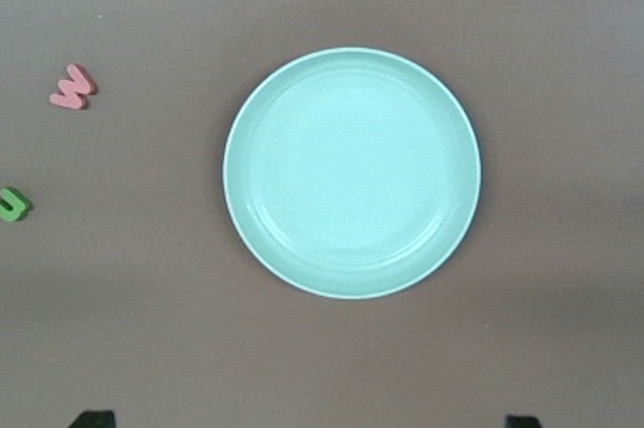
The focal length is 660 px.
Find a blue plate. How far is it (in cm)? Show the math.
Location: (352, 153)
Opposite edges: (223, 173), (480, 173)
Apparent size = 480 - 223 = 257 px
True size: about 19.8 cm
Depth = focal length * true size / apparent size = 660 * 19.8 / 257 = 50.8 cm
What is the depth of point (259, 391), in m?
0.573
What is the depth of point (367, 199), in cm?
53.1
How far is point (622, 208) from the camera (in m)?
0.535
